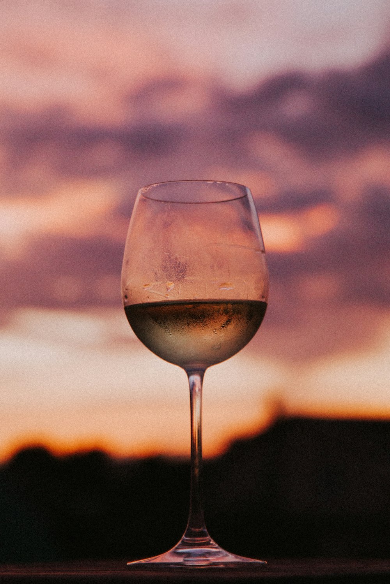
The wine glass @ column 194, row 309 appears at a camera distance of 63.0 centimeters.
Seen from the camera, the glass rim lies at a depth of 67.1 centimeters.
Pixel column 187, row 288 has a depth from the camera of 62.8 centimeters.
